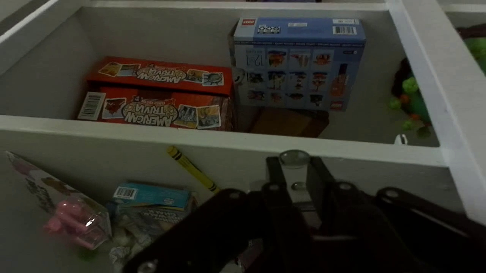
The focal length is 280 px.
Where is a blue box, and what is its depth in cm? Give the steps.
Pixel: (297, 54)
Endpoints: (233, 61), (359, 65)
Span in pixels = sqrt((359 - 233)^2 + (65 - 61)^2) = 126 px
Real span ≈ 19.2 cm
Distance = focal length * real span / span in pixels = 280 * 19.2 / 126 = 42.7 cm
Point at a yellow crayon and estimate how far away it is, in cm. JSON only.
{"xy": [174, 152], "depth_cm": 26.6}
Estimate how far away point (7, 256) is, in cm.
40.1
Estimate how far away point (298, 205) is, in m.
0.308
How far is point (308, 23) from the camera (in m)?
0.422
